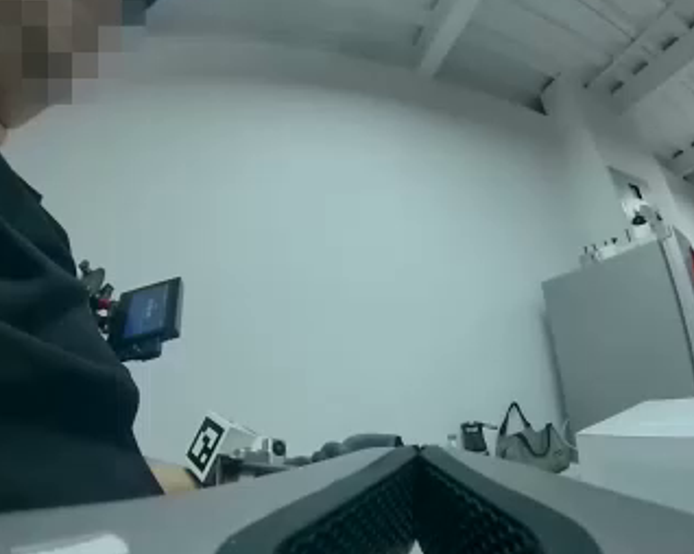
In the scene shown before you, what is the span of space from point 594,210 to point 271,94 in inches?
65.72

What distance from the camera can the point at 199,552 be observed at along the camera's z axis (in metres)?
0.06

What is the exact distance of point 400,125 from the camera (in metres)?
1.41

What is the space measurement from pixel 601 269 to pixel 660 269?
0.674 feet

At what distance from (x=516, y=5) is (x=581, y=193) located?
41.80 inches

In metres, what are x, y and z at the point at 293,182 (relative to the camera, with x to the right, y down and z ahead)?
(-0.198, -0.340, 1.200)

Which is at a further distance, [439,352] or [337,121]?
[337,121]

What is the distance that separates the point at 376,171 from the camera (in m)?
1.29

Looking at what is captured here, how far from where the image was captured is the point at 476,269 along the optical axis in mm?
1236

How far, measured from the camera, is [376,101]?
1426 mm

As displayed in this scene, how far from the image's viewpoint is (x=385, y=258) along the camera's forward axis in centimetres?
117.0

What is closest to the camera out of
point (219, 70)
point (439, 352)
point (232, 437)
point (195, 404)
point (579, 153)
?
point (232, 437)

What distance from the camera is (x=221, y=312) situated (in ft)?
3.29

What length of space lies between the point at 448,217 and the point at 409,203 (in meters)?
0.17

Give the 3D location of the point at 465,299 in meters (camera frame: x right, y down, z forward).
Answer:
(0.441, 0.085, 1.179)

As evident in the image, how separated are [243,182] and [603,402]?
1.46 m

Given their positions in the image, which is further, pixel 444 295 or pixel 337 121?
pixel 337 121

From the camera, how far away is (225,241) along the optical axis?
3.538 ft

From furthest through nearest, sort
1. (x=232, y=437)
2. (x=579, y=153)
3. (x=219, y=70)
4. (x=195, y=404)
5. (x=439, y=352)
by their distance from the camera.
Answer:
(x=579, y=153) → (x=219, y=70) → (x=439, y=352) → (x=195, y=404) → (x=232, y=437)

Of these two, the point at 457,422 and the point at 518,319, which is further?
the point at 518,319

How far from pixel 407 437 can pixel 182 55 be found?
1.79m

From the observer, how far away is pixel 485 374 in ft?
3.59

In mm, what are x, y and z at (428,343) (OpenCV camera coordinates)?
(274, 229, 1093)
